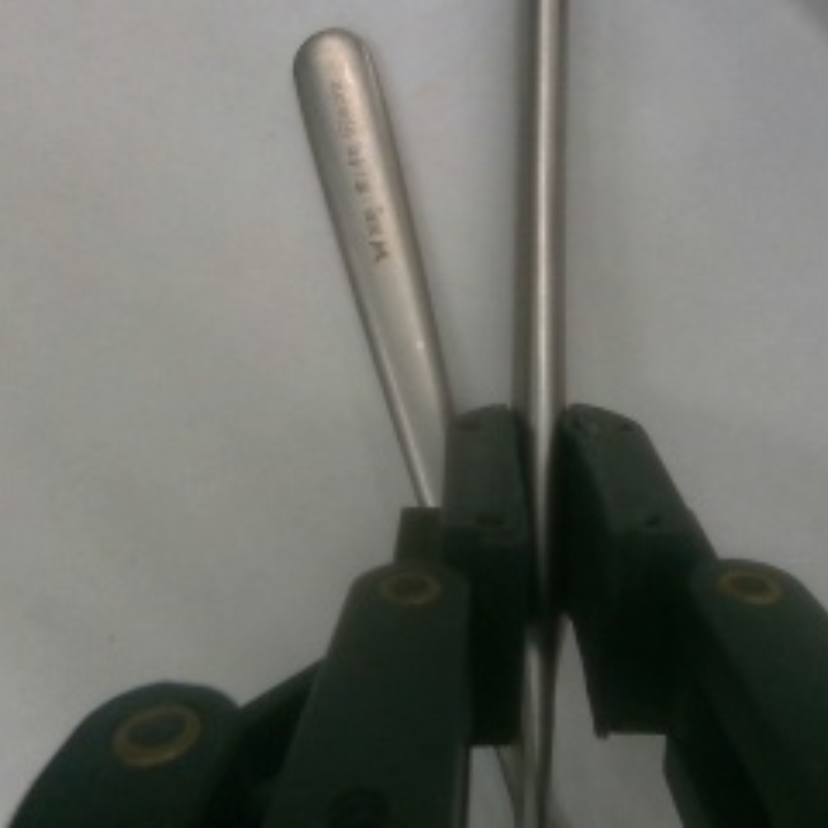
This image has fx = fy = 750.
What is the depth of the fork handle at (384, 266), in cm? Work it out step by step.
Actual span ≈ 1.2 cm
Edge pixels: (349, 276), (420, 258)
Span in the image = √((420 - 349)² + (276 - 258)²) = 73 px
Depth = focal length · actual span / span in the image = 750 · 1.2 / 73 = 12.3 cm
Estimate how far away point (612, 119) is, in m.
0.118
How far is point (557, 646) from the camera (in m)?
0.092
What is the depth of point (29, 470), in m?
0.125
